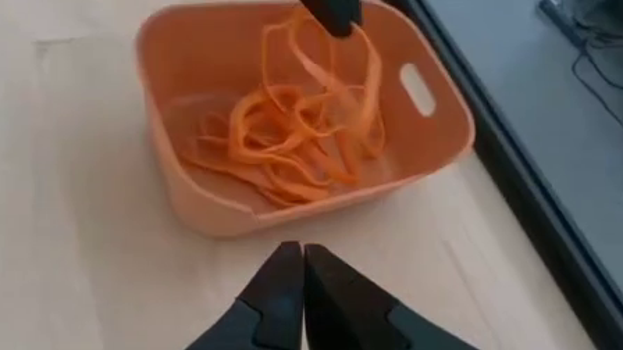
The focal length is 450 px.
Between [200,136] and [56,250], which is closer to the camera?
[56,250]

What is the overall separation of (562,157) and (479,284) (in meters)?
1.694

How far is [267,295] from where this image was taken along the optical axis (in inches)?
2.94

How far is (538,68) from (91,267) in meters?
2.127

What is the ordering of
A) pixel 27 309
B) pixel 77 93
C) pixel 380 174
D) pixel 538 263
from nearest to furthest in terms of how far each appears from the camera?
pixel 27 309
pixel 77 93
pixel 380 174
pixel 538 263

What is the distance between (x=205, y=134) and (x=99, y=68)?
0.072 m

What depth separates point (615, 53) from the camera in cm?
222.8

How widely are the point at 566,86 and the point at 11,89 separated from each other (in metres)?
2.172

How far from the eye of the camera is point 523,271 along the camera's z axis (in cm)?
28.2

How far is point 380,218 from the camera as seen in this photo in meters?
0.260

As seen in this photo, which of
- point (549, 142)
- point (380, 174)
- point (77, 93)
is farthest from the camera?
point (549, 142)

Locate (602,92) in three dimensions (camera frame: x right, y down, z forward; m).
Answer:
(1.230, -0.352, 2.064)

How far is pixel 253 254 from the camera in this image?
8.69 inches

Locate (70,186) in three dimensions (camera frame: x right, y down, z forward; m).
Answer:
(-0.114, 0.006, 0.200)

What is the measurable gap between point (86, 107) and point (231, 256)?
0.108 meters

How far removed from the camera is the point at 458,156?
222mm

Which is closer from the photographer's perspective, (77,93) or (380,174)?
(77,93)

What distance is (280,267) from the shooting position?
8.8cm

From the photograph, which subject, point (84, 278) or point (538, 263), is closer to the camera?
point (84, 278)

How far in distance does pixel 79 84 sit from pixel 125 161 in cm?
5.3

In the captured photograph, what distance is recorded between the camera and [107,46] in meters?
0.246

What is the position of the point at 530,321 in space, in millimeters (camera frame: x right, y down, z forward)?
(122, 83, 266)

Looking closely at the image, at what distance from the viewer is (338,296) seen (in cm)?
7.7
